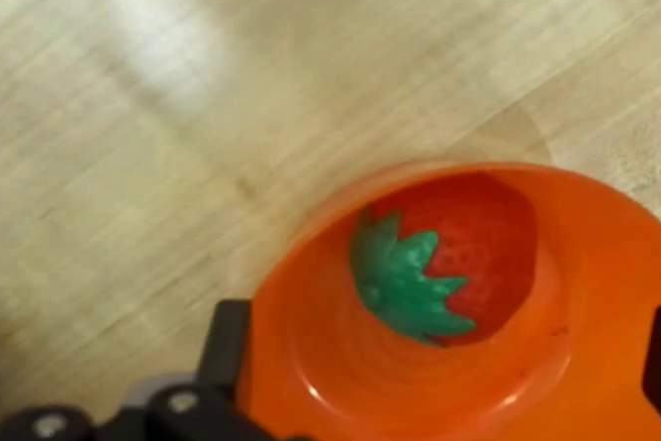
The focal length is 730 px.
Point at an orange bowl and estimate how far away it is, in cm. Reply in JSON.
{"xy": [514, 413], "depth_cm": 22.0}
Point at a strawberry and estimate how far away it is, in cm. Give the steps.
Position in the image: (443, 247)
Edges: (354, 277), (535, 247)
Size in pixels = sqrt((535 - 354)^2 + (277 - 247)^2) = 183 px
Physical size ≈ 5.2 cm
Distance = focal length * physical size / size in pixels = 730 * 5.2 / 183 = 20.7 cm
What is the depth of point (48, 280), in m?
0.20
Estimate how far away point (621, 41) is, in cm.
19.1
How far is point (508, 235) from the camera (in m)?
0.20
